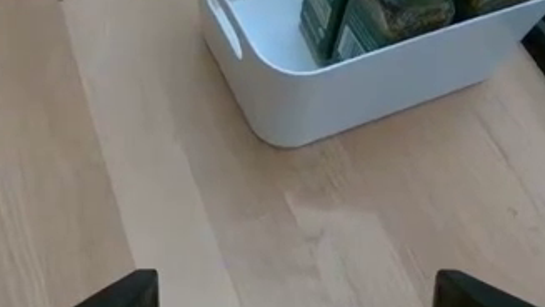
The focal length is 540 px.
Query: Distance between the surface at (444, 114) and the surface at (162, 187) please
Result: around 188mm
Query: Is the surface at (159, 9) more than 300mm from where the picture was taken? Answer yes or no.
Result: yes
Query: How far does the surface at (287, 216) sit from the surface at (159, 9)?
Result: around 178mm
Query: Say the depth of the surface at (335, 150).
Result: around 337mm
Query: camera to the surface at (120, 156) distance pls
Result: around 321mm
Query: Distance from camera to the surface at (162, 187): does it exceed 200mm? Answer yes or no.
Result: yes
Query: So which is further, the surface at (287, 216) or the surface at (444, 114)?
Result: the surface at (444, 114)
